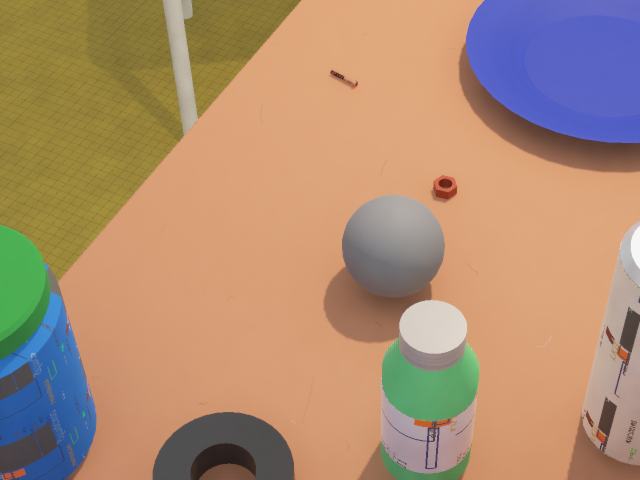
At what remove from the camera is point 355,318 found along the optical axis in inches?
26.21

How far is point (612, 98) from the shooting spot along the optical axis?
0.775 metres

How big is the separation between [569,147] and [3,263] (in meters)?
0.373

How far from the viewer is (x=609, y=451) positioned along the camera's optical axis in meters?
0.594

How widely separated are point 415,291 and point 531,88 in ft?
0.646

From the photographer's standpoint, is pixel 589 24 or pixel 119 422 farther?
pixel 589 24

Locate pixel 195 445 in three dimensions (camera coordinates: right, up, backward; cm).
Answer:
(-6.1, -10.1, -59.1)

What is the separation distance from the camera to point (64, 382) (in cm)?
56.0

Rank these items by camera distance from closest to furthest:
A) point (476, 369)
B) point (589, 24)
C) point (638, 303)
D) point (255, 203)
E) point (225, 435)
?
point (638, 303), point (476, 369), point (225, 435), point (255, 203), point (589, 24)

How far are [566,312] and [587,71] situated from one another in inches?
7.99

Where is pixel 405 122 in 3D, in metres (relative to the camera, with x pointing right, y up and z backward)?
(0.055, 0.075, -0.771)

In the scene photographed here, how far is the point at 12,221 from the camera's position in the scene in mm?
2007

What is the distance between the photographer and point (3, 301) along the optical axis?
0.523 m

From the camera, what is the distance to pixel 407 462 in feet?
1.899

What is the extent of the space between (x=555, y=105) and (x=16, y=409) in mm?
402

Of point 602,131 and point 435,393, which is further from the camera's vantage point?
point 602,131

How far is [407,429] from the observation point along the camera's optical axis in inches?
21.97
